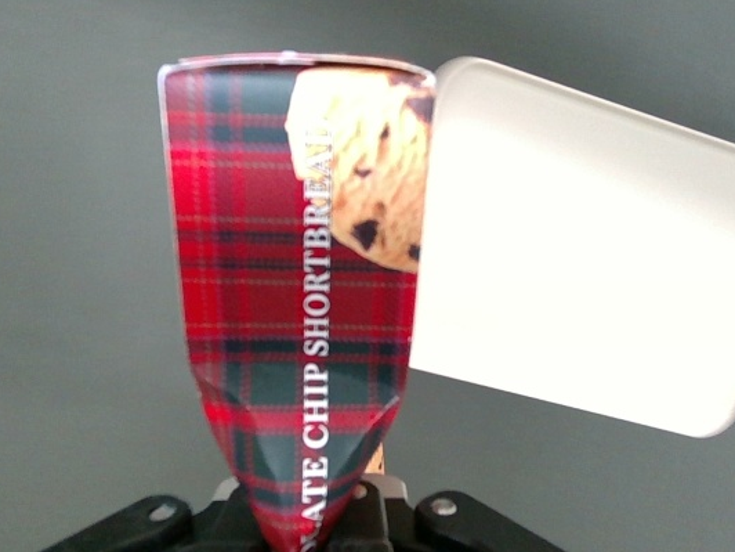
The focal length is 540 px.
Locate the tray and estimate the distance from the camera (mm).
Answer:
[598, 251], 478 mm

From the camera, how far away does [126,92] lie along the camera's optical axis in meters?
0.407

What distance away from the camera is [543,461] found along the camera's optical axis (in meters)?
0.522

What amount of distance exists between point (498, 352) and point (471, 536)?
40.1 centimetres

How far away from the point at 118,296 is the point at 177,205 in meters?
0.399

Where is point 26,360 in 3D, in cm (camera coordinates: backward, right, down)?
(-45.3, -29.4, 7.3)

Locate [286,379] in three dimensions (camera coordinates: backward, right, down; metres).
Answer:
(-0.092, -0.014, 0.018)

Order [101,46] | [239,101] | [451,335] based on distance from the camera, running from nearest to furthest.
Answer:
[239,101] → [101,46] → [451,335]

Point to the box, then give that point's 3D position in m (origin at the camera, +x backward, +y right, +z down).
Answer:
[288,306], at (-0.090, -0.013, 0.005)

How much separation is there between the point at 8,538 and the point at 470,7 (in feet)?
2.037

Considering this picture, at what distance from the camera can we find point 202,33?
15.95 inches

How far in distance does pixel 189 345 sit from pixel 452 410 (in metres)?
0.432

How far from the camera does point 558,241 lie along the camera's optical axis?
0.472 meters

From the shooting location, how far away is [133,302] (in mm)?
444

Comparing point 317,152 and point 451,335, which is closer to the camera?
point 317,152

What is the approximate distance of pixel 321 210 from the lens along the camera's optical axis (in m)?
0.086

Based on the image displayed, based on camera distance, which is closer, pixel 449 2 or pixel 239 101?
pixel 239 101

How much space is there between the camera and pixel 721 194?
47.8 cm

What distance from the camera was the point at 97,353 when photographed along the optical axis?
454 mm
